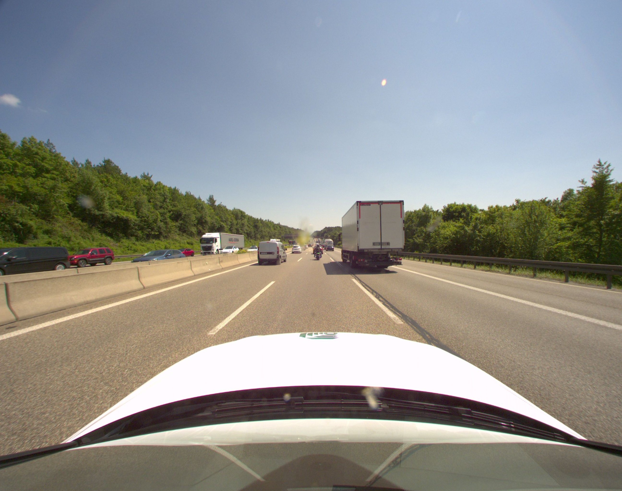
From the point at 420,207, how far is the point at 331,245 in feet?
83.4

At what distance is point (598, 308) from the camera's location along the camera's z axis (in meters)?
5.22

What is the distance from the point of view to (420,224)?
1435 inches

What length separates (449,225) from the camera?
32.6m

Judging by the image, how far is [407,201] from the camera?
1220 cm

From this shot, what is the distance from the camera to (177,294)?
7.50m

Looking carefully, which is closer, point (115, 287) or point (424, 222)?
point (115, 287)

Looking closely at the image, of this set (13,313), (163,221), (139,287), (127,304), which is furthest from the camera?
(163,221)

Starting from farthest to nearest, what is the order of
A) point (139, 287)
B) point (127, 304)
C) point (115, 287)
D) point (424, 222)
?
point (424, 222), point (139, 287), point (115, 287), point (127, 304)

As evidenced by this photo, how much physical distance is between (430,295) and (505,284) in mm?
3921

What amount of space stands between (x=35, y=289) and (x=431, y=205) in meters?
40.6

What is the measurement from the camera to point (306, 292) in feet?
24.7

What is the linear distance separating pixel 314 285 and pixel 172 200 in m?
63.0

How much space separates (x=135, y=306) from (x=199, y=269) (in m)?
6.93

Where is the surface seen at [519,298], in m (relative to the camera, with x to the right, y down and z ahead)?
(5.44, 1.44, 6.20)

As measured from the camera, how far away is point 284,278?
35.7ft

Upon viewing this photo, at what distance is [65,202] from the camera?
32594 millimetres

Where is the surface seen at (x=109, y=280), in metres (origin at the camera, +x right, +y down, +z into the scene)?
(-6.43, 1.12, 7.28)

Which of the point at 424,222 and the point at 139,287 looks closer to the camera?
the point at 139,287

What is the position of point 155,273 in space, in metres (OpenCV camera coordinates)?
(-6.41, 1.18, 9.32)

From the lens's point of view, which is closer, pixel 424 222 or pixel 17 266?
pixel 17 266

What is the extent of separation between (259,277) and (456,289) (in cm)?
827

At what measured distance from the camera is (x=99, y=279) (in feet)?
22.7
